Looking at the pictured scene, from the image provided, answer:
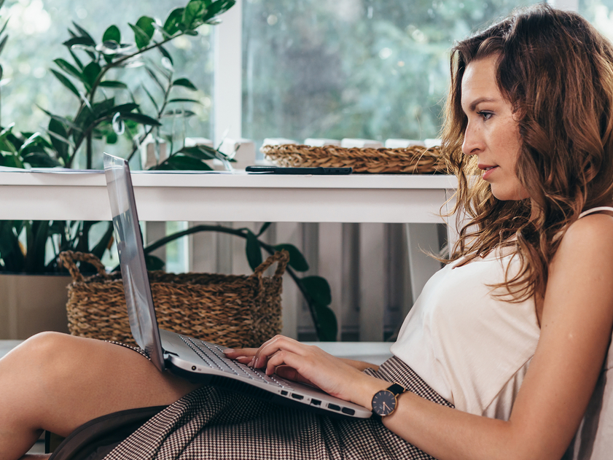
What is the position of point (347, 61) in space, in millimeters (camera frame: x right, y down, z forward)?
(97, -415, 2816)

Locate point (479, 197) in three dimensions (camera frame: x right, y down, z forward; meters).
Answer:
(0.23, -0.04, 1.54)

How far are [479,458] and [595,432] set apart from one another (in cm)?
17

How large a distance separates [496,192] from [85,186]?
2.41ft

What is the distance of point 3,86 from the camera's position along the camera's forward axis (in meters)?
2.72

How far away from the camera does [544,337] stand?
128cm

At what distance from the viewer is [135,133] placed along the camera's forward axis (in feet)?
8.15

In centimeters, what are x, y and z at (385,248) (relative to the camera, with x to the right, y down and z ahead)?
(19, 4, 275)

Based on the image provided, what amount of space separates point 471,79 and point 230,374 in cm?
47

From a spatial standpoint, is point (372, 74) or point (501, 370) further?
point (372, 74)

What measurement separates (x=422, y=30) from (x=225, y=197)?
1124 millimetres

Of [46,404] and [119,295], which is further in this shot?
[119,295]

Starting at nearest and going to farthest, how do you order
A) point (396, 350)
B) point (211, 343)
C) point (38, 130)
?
point (396, 350) → point (211, 343) → point (38, 130)

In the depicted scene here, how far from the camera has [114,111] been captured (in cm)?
230

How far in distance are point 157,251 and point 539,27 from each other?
4.95 ft

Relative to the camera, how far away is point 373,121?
9.28 feet

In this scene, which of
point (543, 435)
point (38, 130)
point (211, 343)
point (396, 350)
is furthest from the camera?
point (38, 130)

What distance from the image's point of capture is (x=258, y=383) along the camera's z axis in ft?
4.12

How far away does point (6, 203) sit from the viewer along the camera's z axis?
6.07 feet

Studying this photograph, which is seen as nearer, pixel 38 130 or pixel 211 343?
pixel 211 343

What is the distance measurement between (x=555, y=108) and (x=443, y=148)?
0.90ft

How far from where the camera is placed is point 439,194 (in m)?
1.92

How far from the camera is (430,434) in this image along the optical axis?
131 centimetres
